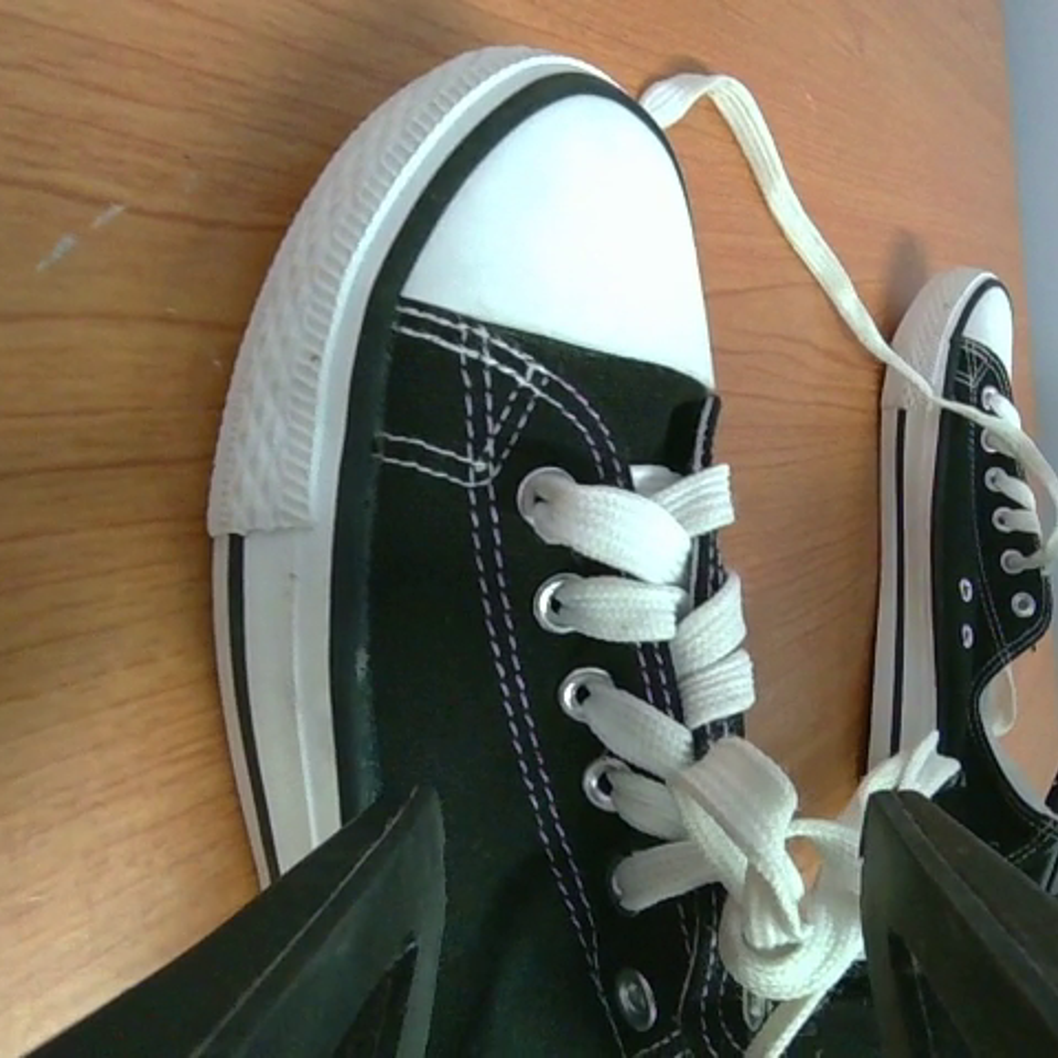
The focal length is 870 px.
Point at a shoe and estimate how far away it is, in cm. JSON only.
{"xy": [968, 600], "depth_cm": 33.0}
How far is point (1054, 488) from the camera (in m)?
0.331
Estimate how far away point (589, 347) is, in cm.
13.4
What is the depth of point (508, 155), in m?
0.128
